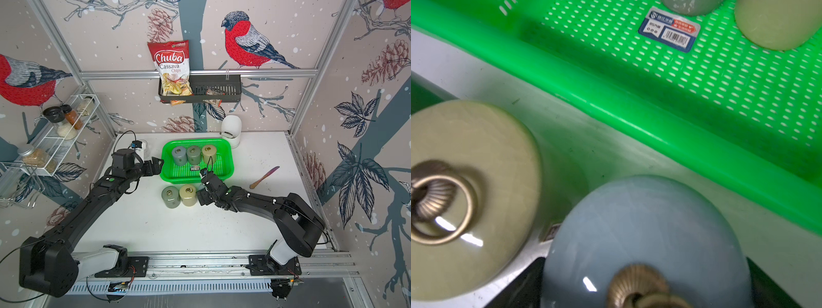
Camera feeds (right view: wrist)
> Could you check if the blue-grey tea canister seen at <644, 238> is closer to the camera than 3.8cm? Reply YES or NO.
NO
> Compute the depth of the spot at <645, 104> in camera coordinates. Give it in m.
0.083m
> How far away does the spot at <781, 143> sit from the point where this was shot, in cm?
16.1cm
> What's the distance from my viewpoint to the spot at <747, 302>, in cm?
6.6cm
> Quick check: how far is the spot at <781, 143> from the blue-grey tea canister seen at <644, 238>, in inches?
6.4in
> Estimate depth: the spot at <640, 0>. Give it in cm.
21.1cm
